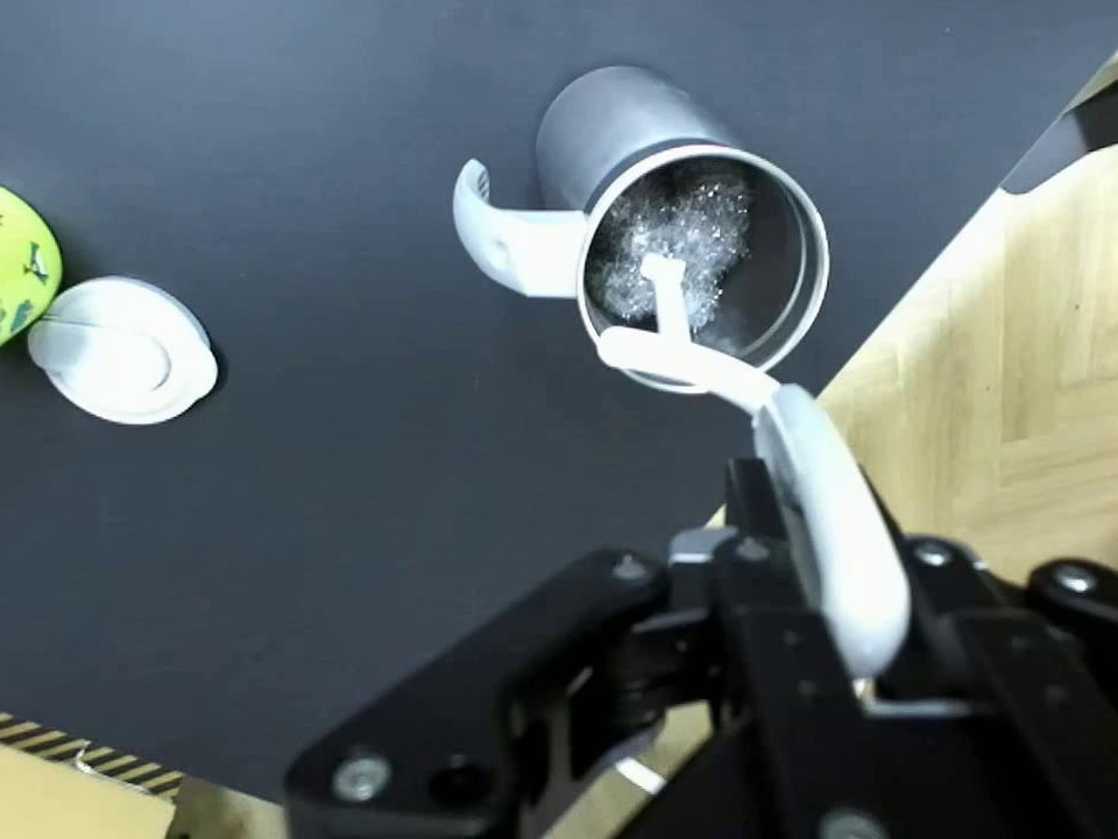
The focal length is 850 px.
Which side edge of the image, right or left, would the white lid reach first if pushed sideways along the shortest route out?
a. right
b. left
b. left
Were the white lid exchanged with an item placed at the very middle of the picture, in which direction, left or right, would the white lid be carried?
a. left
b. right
b. right
